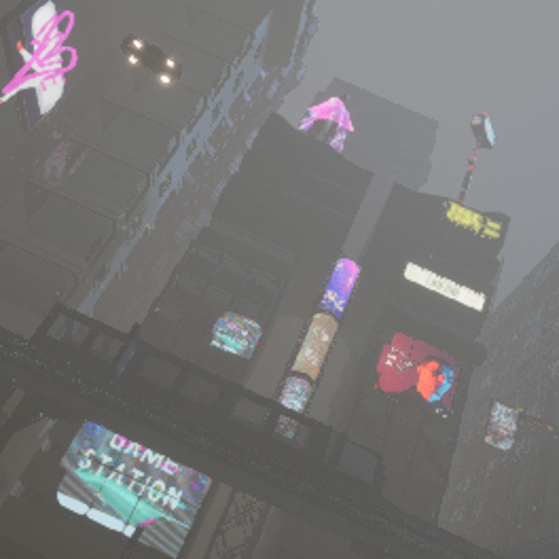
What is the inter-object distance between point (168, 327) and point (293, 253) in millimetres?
12615

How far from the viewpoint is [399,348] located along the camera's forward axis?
5583 centimetres

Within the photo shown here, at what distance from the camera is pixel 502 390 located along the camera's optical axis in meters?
73.8

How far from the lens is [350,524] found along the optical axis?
42.5 metres

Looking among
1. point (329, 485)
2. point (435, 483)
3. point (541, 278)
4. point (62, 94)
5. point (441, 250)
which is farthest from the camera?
point (541, 278)

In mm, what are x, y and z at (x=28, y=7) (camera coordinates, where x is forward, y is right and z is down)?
(56135, -20938, -23048)

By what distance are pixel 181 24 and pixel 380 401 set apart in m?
48.3

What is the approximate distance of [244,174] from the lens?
64.8m

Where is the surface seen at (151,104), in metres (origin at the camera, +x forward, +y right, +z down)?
(71.60, -13.39, -18.86)

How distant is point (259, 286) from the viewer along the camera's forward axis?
186 feet

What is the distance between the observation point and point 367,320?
68178 mm

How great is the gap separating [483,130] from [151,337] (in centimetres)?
4042

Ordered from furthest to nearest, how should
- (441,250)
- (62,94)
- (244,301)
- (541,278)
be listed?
1. (541,278)
2. (62,94)
3. (441,250)
4. (244,301)

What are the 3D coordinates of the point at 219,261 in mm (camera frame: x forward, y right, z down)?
(57332, -4675, -1928)

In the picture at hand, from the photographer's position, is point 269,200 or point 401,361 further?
point 269,200

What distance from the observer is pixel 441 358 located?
5596 cm

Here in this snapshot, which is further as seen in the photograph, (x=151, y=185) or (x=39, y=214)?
(x=151, y=185)

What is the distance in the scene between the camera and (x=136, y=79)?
72707 millimetres

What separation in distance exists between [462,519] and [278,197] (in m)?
37.6

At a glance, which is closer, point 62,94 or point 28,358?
point 28,358

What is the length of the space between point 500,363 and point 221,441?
4631 centimetres

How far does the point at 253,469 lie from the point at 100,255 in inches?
1197

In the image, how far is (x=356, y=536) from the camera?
145 feet
